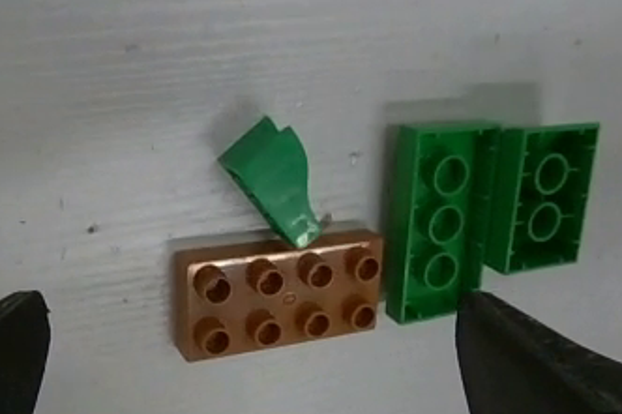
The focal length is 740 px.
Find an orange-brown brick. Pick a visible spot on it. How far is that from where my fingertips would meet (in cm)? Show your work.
Where the fingertips would meet: at (246, 307), depth ~ 14.9 cm
Orange-brown brick: at (246, 296), depth ~ 21.1 cm
Ahead = object depth - fingertip depth = 21.1 - 14.9 = 6.2 cm
Right of the fingertips ~ -0.2 cm
Down from the fingertips ~ 0.4 cm
Distance = sqrt(ahead**2 + right**2 + down**2) = sqrt(6.2**2 + (-0.2)**2 + 0.4**2) = 6.2 cm
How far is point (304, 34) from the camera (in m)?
0.203
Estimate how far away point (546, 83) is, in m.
0.244
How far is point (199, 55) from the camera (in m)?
0.192
